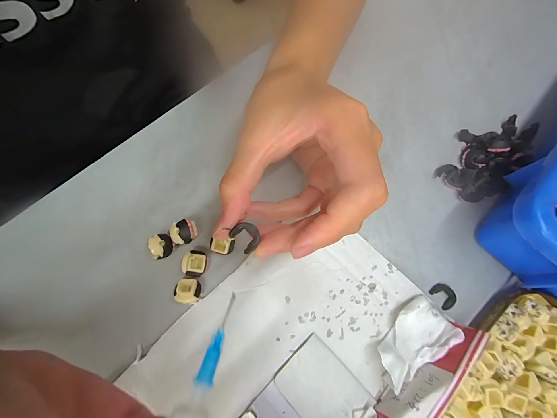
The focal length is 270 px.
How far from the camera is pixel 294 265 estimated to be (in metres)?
0.185

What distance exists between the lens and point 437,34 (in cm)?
25.1

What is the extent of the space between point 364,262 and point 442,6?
0.256 m

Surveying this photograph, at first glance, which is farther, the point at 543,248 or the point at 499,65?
the point at 499,65

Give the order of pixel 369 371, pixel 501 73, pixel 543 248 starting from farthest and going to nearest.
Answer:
pixel 501 73 > pixel 369 371 > pixel 543 248

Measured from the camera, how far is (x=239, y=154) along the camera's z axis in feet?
0.468

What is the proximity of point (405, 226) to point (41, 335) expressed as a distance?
24.3 centimetres

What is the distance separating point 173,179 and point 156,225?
3.6 cm

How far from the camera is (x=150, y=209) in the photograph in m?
0.196

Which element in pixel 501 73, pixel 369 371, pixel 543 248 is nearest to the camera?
pixel 543 248

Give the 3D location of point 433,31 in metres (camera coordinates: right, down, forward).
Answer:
(0.142, -0.162, 0.252)

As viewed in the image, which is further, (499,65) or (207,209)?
(499,65)

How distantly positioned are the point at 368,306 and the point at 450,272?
64mm

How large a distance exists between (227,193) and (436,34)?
0.256 metres

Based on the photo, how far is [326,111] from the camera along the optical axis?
5.03 inches

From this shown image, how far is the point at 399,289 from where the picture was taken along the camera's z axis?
0.184 m

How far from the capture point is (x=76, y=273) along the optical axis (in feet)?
0.603

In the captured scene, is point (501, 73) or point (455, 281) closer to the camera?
point (455, 281)

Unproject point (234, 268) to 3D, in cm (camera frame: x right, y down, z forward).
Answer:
(-3.0, 4.0, 18.5)

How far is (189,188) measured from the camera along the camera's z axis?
0.201 m

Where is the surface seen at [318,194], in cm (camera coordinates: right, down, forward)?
(2.4, -0.8, 16.3)

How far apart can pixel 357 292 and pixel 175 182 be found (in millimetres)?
149

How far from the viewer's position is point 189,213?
0.196m
